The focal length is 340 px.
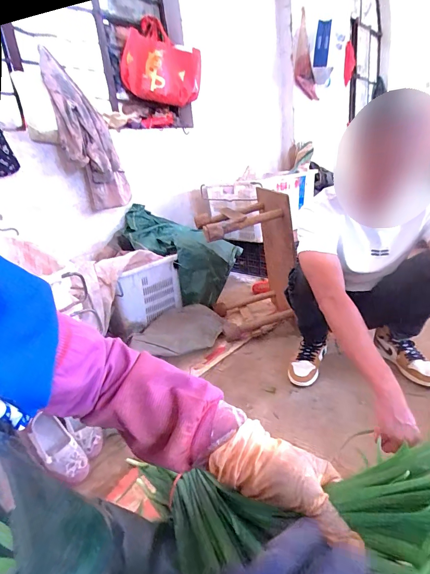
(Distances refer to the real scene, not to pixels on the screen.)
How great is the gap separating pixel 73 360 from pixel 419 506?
0.31 metres

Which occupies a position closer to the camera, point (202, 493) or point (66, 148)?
point (202, 493)

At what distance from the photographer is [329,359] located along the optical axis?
123.8 centimetres

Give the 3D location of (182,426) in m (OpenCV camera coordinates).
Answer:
(-0.031, 0.132, 0.319)

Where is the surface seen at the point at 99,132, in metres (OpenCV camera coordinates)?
(-0.482, -0.648, 1.412)

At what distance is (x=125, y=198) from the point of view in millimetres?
1559

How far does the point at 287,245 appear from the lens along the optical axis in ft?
4.47

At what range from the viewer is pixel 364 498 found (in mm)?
275

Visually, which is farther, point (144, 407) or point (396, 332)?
point (396, 332)

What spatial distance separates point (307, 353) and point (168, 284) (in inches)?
26.12

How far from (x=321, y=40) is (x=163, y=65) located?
92.4 centimetres

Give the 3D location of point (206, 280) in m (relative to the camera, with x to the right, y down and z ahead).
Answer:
(-0.037, -0.030, 1.539)

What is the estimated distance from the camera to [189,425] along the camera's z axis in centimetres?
31.9

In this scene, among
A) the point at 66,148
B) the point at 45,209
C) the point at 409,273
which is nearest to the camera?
the point at 409,273

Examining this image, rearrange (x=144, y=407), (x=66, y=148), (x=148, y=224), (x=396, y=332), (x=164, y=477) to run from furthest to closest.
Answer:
(x=148, y=224), (x=66, y=148), (x=396, y=332), (x=164, y=477), (x=144, y=407)

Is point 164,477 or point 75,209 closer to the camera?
point 164,477

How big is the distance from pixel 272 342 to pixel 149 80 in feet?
4.52

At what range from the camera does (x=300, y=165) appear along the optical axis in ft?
6.24

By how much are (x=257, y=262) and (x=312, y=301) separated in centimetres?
107.2

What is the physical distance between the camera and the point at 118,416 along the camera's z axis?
335 millimetres

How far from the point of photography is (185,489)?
0.38 metres

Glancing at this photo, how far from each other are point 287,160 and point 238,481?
224.7 centimetres

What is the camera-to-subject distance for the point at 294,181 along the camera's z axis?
1853 millimetres
